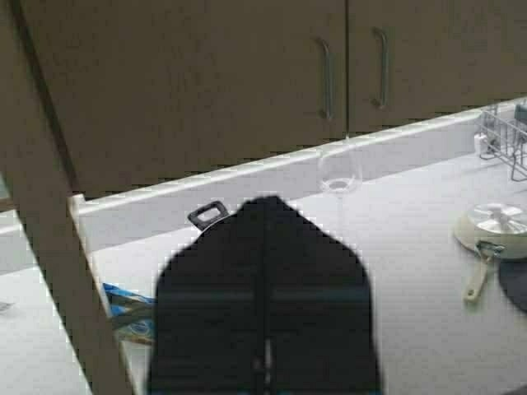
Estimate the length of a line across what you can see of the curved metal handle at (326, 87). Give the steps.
True size ≈ 10.5 cm
Edge pixels: (322, 39), (329, 120)
Size in pixels = √((329 − 322)² + (120 − 39)²) = 81 px
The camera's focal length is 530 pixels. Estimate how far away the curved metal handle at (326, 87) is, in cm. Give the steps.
Distance = focal length × true size / size in pixels = 530 × 10.5 / 81 = 68.7 cm
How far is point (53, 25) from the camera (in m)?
0.537
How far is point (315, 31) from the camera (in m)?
0.632
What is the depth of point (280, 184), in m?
1.100
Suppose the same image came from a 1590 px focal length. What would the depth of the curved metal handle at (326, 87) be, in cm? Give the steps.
Distance = focal length × true size / size in pixels = 1590 × 10.5 / 81 = 206.1 cm
